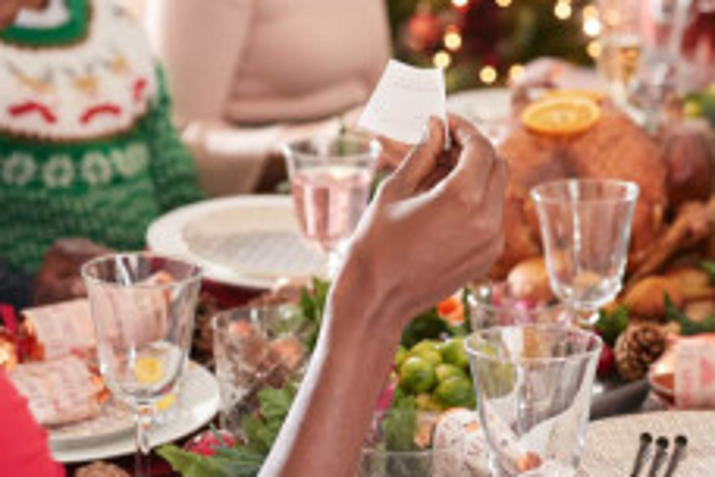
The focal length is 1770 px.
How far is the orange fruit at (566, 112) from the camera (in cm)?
196.2
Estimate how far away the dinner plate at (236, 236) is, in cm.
210.4
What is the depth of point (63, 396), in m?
1.535
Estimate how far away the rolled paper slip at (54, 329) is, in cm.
165.7
